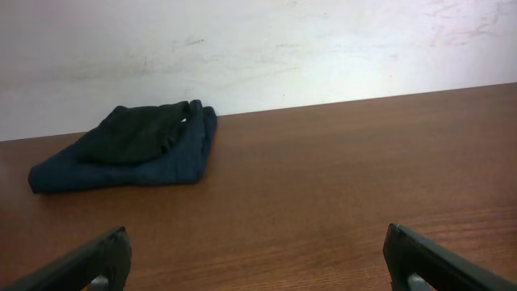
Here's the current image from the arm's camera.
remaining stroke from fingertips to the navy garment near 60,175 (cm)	26.1
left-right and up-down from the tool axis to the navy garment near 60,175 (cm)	left: 30.1; down: 14.0
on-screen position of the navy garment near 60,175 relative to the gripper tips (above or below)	above
